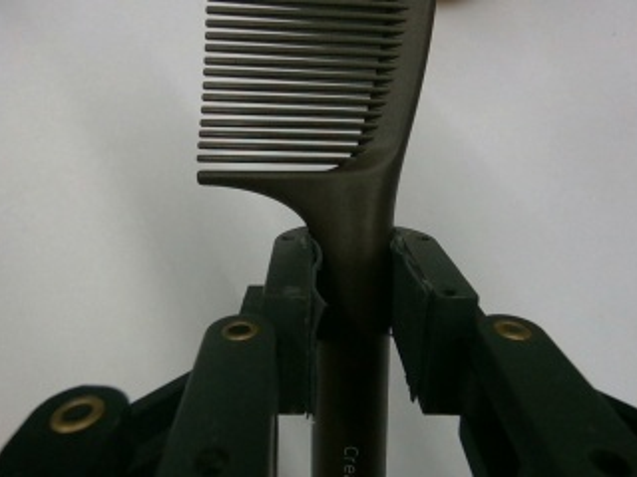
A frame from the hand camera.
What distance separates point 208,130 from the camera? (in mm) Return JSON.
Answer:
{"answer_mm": 96}
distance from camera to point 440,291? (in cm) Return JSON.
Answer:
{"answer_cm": 7.4}
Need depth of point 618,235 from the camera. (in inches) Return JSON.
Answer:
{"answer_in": 7.7}
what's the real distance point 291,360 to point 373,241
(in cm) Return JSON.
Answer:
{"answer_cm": 3.4}
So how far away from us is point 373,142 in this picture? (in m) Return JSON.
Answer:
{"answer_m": 0.097}
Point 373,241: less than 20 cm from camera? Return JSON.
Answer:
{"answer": true}
